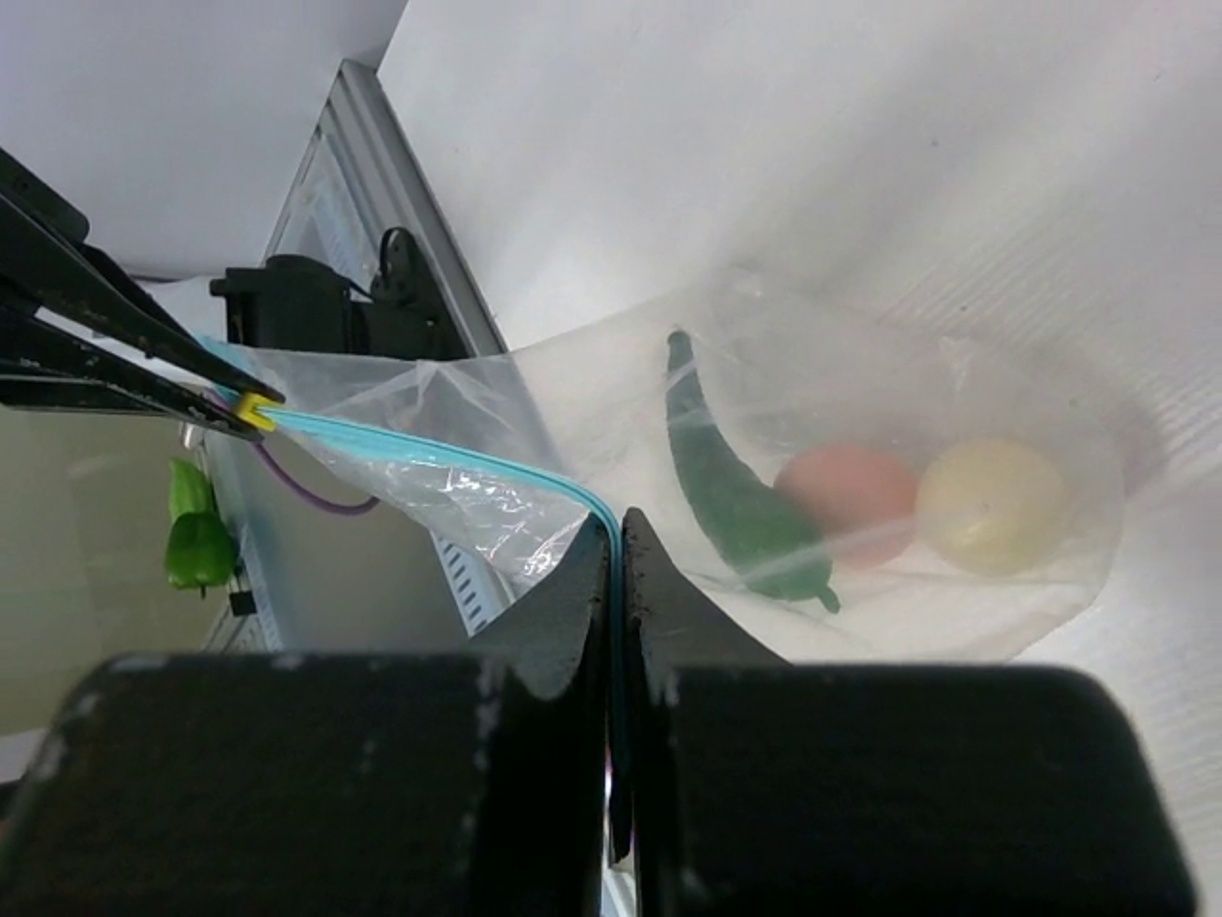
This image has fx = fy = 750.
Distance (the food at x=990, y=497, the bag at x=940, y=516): 22mm
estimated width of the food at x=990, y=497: 53mm
